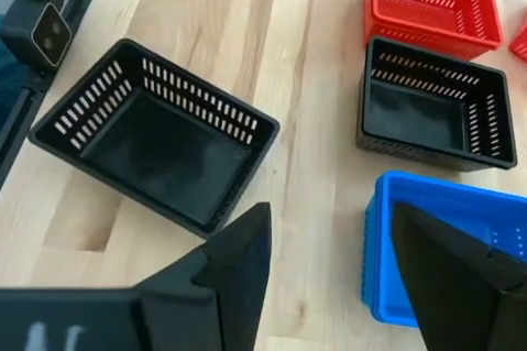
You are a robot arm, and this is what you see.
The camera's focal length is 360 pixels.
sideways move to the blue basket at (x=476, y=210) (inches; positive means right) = 6.1
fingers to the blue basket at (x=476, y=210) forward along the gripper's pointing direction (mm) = 201
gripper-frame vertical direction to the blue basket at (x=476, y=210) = down
